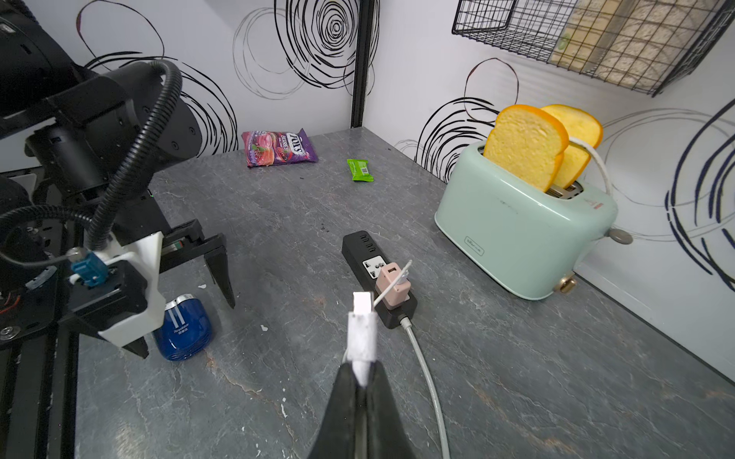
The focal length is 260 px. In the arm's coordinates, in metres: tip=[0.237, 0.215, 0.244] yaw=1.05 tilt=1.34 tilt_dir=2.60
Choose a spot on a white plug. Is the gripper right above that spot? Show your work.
White plug: pixel (362, 330)
Where the gripper would land: (361, 375)
Gap right in the picture ~ -0.001 m
Gap up in the picture ~ 0.008 m
Picture right, in the arm's axes = (cos(yaw), sin(yaw)) = (cos(1.05), sin(1.05)) = (0.498, 0.867)
Picture up, in the arm's axes = (-sin(yaw), cos(yaw)) = (-0.867, 0.498)
Move = gap right * picture right + gap up * picture up = -0.001 * (0.498, 0.867) + 0.008 * (-0.867, 0.498) = (-0.007, 0.003) m
Target = tip + move = (0.237, 0.215) + (-0.007, 0.003) = (0.230, 0.218) m
Distance to move = sqrt((-0.007)**2 + 0.003**2) = 0.008 m
Lined up (within 0.02 m)? 0.008 < 0.02, so yes
